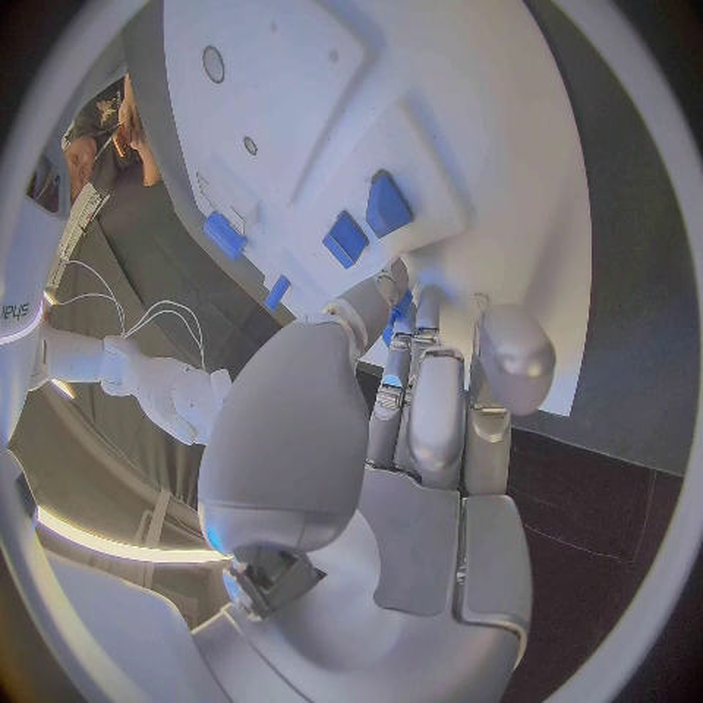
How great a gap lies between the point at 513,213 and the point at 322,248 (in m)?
0.14

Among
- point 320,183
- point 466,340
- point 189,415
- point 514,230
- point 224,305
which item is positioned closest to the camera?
point 514,230

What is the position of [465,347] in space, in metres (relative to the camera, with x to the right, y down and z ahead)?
(0.089, -0.003, 0.148)

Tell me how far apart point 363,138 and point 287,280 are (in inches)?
8.07

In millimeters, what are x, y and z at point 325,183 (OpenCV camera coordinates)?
(-17, -79, 100)

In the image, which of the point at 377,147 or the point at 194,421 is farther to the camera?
the point at 194,421

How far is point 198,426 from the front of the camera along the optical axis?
230 millimetres

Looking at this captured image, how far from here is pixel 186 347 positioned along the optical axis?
868mm

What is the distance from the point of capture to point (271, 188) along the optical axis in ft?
0.41

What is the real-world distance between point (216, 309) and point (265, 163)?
3.328 ft

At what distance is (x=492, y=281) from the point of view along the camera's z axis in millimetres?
90

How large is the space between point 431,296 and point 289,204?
0.12 meters

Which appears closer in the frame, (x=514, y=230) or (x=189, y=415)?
(x=514, y=230)

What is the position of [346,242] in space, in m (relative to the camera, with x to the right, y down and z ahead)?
(-0.005, -0.050, 0.107)

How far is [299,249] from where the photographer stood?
185 millimetres

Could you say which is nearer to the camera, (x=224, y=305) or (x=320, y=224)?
(x=320, y=224)

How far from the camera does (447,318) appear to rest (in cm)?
13.6

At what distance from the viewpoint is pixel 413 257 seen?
113 millimetres

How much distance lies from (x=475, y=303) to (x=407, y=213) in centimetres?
6.4

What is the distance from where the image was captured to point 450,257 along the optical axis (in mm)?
97

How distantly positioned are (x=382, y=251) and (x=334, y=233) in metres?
0.03

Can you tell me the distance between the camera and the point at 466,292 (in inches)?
4.23

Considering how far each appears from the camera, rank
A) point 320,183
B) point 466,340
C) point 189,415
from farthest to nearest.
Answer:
point 189,415, point 466,340, point 320,183
